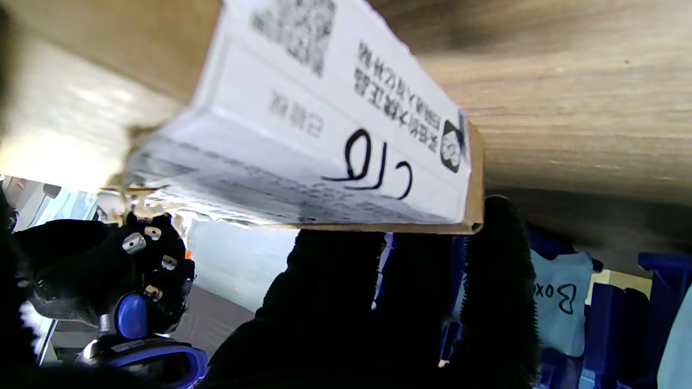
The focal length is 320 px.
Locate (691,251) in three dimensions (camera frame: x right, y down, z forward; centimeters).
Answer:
(25.3, 4.2, 24.9)

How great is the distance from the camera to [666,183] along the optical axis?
0.168 meters

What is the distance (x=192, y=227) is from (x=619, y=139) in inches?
43.46

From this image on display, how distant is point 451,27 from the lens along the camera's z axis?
113 millimetres

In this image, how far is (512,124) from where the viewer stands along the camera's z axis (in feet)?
0.525

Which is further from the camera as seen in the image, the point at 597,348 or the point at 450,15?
the point at 597,348

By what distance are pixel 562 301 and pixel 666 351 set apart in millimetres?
105

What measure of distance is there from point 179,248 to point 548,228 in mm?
327

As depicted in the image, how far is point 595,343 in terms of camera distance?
256 mm

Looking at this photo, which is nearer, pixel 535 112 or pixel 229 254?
pixel 535 112

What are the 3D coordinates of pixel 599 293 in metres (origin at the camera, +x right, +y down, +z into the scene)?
(0.200, 0.078, 0.266)

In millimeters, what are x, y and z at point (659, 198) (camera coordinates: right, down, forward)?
(173, 2, 187)

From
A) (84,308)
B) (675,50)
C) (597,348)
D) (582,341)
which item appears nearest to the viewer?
(675,50)

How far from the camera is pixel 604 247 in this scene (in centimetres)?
30.6

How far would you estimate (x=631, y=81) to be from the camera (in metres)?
0.112

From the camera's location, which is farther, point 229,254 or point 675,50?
point 229,254

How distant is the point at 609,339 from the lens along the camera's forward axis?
25.1 cm

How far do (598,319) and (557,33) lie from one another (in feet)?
0.824

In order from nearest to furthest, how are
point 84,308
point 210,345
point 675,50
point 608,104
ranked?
point 675,50
point 608,104
point 84,308
point 210,345

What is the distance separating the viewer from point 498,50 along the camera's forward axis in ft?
0.384

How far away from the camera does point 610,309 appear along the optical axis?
257 millimetres

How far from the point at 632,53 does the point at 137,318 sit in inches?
11.17
